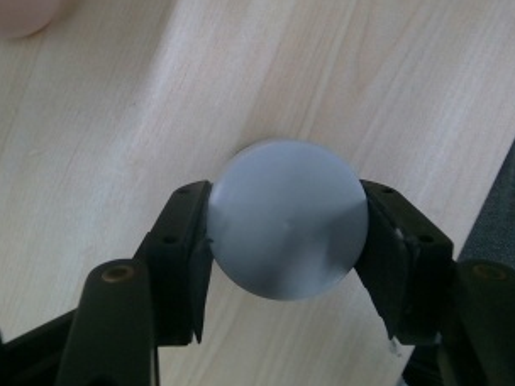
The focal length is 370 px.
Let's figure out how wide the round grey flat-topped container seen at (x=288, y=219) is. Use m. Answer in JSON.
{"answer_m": 0.039}
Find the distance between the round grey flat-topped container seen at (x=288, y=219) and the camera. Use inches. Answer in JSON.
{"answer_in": 3.5}
